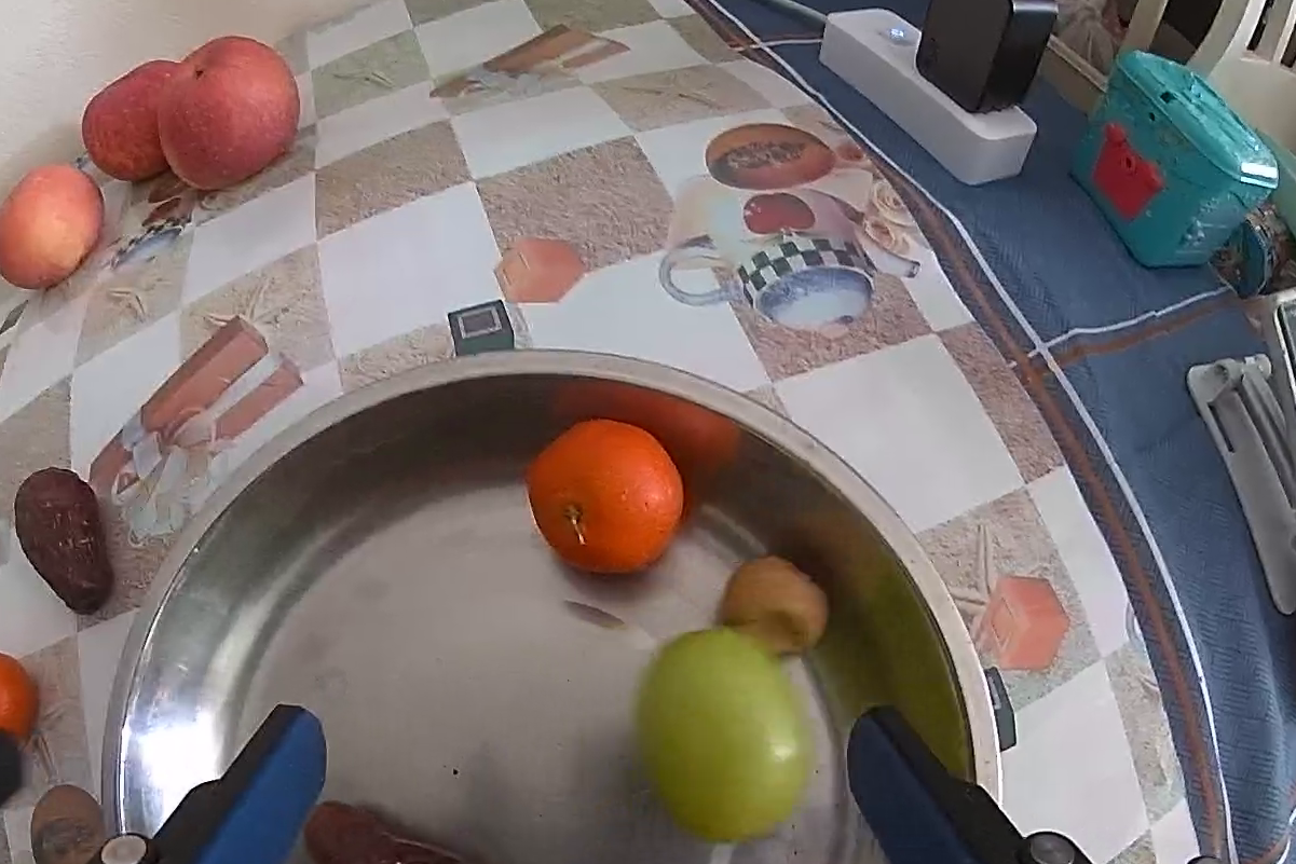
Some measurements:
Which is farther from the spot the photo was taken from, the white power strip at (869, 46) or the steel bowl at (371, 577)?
The white power strip is more distant.

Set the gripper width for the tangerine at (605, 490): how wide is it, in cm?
Maybe 3.8 centimeters.

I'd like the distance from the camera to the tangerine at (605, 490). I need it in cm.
About 16.1 centimeters.

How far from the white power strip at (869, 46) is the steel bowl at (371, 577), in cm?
That's roughly 32.5 centimeters.

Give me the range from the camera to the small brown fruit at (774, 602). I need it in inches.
6.4 inches.

